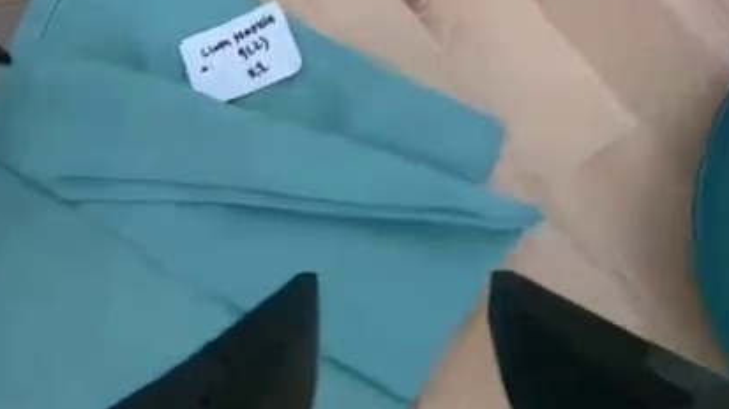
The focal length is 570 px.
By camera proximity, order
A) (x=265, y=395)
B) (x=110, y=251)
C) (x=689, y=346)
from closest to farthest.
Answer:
(x=265, y=395) → (x=689, y=346) → (x=110, y=251)

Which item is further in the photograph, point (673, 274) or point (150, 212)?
point (150, 212)

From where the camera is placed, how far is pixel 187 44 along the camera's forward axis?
261mm

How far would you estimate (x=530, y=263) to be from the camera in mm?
238

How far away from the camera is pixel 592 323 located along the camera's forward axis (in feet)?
0.267

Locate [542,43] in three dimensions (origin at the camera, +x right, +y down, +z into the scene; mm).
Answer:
(77, -70, 248)

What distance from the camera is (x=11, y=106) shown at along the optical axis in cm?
27.1

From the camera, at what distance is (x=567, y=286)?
0.235 m

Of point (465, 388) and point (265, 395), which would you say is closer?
point (265, 395)

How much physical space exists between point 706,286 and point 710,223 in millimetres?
24

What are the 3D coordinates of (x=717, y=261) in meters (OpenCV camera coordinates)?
(0.131, 0.021, 0.216)

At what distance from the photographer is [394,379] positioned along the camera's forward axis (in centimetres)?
23.7

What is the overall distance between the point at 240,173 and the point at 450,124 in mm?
95

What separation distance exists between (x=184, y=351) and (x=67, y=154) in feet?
0.356

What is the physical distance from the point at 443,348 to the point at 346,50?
136 millimetres

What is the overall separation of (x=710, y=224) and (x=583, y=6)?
0.105 metres

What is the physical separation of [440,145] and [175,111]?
0.398 ft

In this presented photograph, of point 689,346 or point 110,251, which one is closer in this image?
point 689,346

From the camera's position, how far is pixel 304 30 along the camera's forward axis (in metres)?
0.259

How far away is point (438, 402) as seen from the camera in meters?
0.235

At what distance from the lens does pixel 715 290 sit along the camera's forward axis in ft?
0.697

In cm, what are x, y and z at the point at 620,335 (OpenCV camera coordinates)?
(3.4, 1.8, 7.7)

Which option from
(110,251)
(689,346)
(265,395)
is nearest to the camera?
(265,395)
